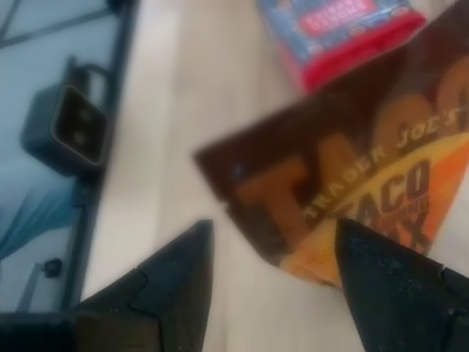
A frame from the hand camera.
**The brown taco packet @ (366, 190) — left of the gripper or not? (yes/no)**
No

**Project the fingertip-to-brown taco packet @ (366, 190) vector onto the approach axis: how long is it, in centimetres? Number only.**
0.7

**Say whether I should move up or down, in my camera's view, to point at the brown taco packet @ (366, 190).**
up

